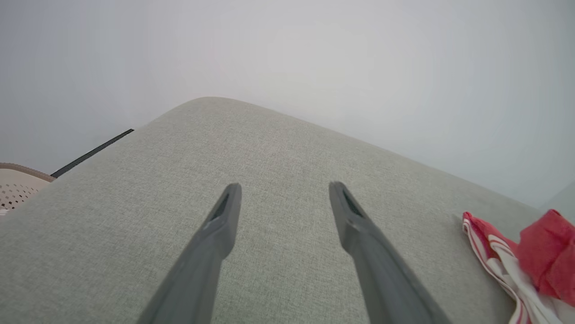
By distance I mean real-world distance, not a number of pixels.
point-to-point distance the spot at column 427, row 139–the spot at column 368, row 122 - 0.170 m
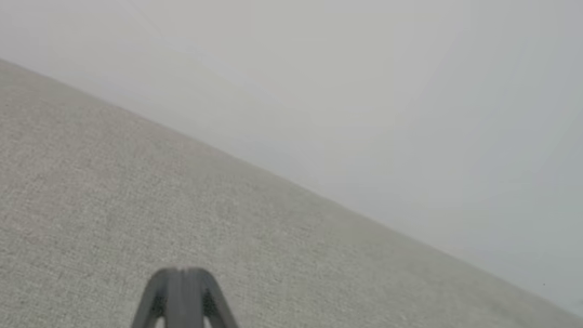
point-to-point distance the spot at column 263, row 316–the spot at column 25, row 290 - 0.127 m
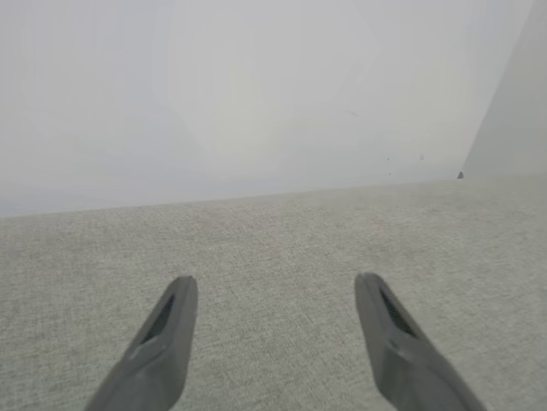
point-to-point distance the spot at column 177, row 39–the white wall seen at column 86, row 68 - 0.085 m
